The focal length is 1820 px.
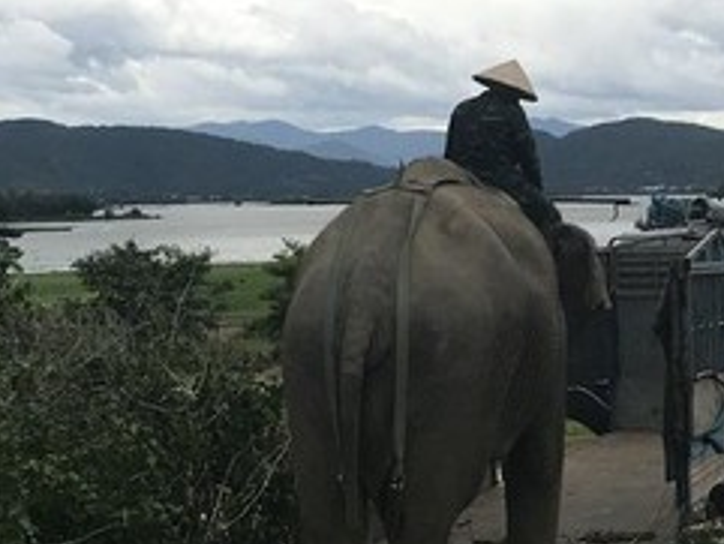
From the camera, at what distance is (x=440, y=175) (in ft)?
33.5

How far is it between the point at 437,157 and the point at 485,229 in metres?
1.19

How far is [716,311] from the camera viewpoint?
435 inches

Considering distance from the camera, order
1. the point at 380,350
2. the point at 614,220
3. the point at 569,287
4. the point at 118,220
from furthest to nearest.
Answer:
the point at 118,220 → the point at 614,220 → the point at 569,287 → the point at 380,350

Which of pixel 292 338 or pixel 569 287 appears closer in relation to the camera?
pixel 292 338

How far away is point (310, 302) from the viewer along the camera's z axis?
9.14 meters

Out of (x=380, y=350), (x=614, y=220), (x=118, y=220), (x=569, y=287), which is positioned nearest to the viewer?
(x=380, y=350)

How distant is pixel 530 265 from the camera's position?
33.4 ft

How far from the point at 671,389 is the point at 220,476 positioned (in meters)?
3.24

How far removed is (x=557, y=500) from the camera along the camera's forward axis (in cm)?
1099

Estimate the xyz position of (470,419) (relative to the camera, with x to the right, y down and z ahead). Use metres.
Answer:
(0.54, 0.74, 9.14)

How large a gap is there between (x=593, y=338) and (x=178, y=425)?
295 cm

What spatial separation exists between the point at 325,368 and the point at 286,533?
3441mm

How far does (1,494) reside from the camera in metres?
9.74

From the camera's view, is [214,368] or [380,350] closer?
[380,350]

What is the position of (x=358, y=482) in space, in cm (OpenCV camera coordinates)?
(-1, 103, 900)

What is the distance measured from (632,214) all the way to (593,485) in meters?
2.47

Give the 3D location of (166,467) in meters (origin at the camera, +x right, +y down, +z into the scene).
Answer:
(-1.23, 1.24, 11.67)

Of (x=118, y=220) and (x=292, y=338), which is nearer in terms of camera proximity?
(x=292, y=338)

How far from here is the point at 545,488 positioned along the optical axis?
1086 cm

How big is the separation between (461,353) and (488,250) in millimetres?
766

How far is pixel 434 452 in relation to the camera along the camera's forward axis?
29.7ft

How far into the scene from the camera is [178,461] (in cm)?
1179
